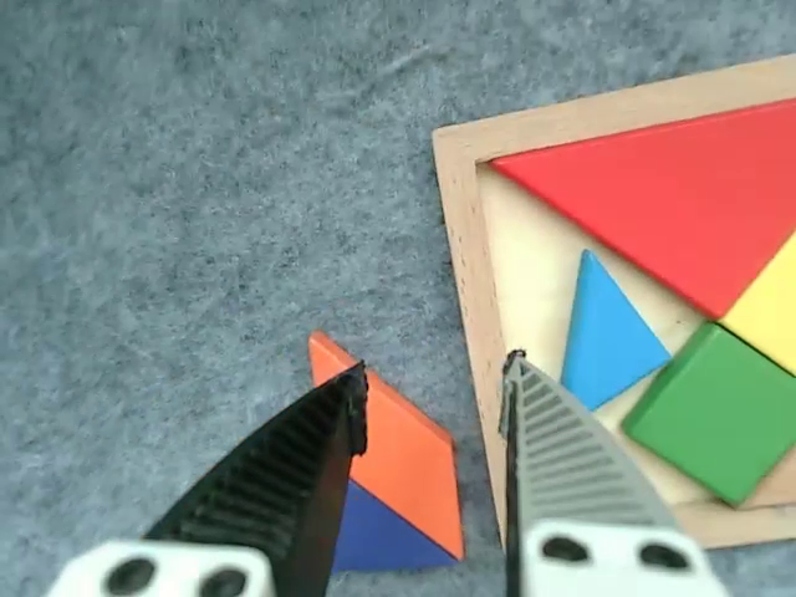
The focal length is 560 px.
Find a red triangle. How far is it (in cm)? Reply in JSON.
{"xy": [692, 198], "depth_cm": 13.3}
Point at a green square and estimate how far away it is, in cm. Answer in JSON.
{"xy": [717, 413], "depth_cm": 14.1}
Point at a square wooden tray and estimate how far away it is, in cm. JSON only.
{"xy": [515, 249], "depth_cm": 14.4}
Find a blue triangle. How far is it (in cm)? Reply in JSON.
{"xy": [615, 348], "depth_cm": 14.2}
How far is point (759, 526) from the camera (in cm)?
14.7
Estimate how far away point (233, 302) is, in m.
0.158
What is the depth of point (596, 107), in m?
0.132
